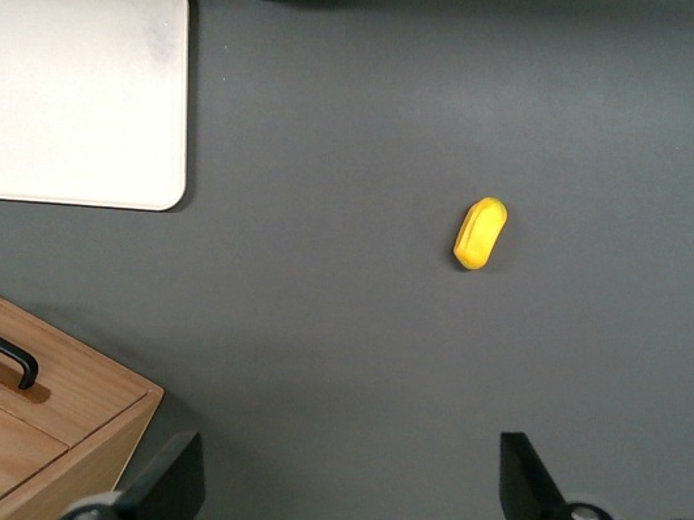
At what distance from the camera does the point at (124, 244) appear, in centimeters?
63.1
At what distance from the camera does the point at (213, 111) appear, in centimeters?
60.0
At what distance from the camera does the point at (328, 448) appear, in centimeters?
63.8
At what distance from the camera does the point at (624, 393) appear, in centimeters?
59.0
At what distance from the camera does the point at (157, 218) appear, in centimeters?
62.3
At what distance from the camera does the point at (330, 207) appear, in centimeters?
59.9
